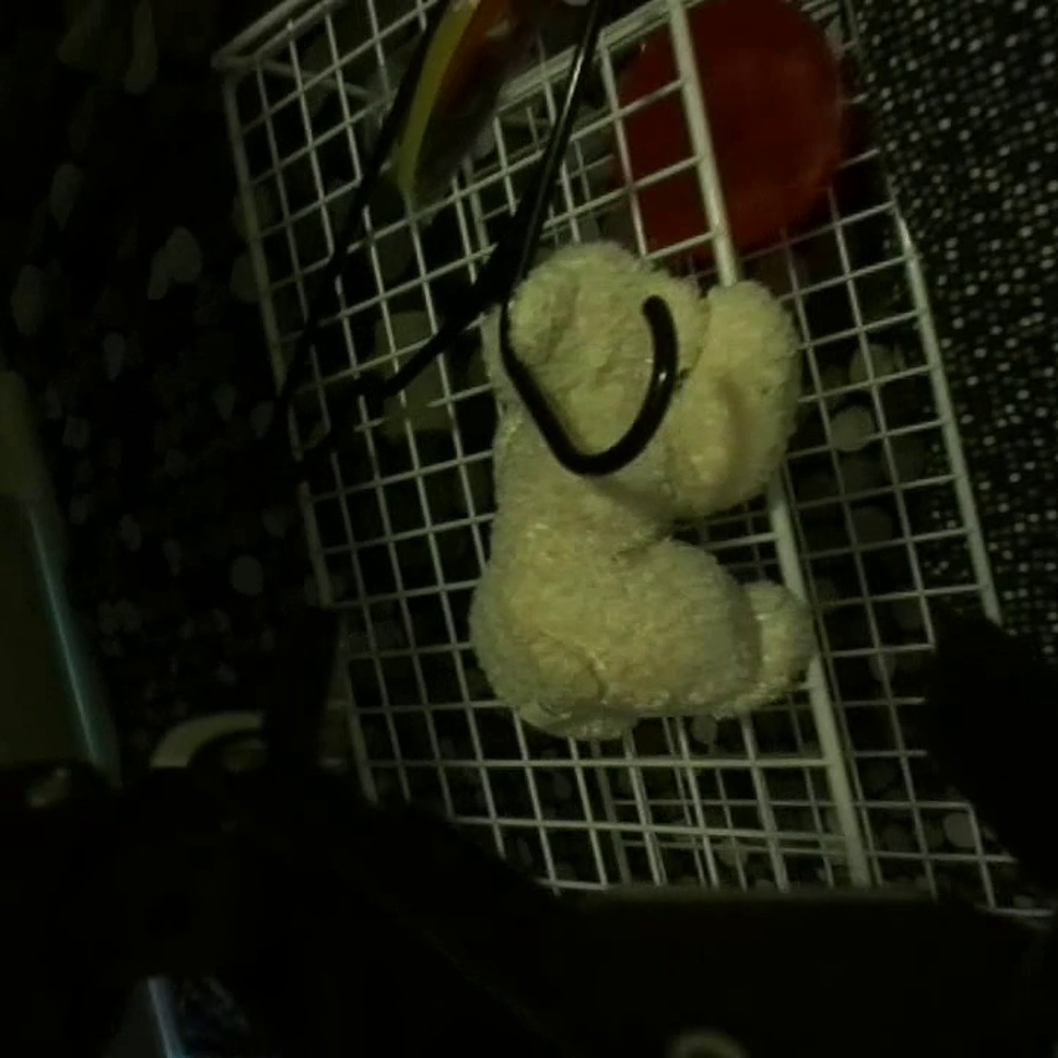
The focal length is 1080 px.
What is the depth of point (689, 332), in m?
0.350
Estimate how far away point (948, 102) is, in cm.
49.4
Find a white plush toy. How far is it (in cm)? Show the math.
Pixel: (620, 629)
Endpoints: (621, 248), (647, 716)
Apparent span = √((647 − 621)² + (716 − 248)²) = 469 px
Physical span ≈ 15.2 cm
Distance from the camera = focal length × physical span / apparent span = 1080 × 15.2 / 469 = 35.0 cm
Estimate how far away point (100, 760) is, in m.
1.327
